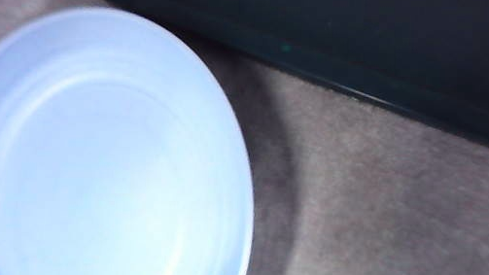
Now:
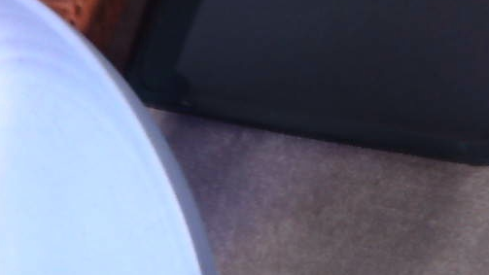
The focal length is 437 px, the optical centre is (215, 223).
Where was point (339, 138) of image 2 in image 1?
[369, 99]
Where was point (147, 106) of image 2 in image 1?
[109, 6]
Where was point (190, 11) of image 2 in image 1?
out of view
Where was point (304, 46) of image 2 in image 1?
out of view
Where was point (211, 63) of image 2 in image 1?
out of view
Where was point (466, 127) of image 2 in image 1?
out of view
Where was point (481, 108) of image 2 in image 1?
out of view
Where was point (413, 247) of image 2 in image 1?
out of view
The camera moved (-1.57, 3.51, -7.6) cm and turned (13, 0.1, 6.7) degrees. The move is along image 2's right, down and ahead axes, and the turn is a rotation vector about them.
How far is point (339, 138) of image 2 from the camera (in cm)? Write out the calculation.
Same point in image 1: (369, 99)
Lens distortion: small
With the camera's turn undone = (369, 99) rotated by (-13, -0.1, -6.7) degrees = (353, 185)
Parallax in y = 185 − 138 = 47 px
Pixels from centre = 185 − 223 = -38 px
Depth = (focal length × move down − pixels from centre × move ahead) ÷ parallax = (437 × 3.51 − (-38) × (-7.6)) ÷ 47 = (1533.87 − 288.8) ÷ 47 = 1245.07 ÷ 47 = 26.5 cm
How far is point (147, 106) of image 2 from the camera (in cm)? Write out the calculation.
Same point in image 1: (109, 6)
Lens distortion: small
With the camera's turn undone = (109, 6) rotated by (-13, -0.1, -6.7) degrees = (99, 131)
Parallax in x = 99 − 147 = -48 px
Pixels from centre = 99 − 215 = -116 px
Depth = (focal length × move right − pixels from centre × move ahead) ÷ parallax = (437 × (-1.57) − (-116) × (-7.6)) ÷ (-48) = (-686.09 − 881.6) ÷ (-48) = -1567.69 ÷ (-48) = 32.7 cm
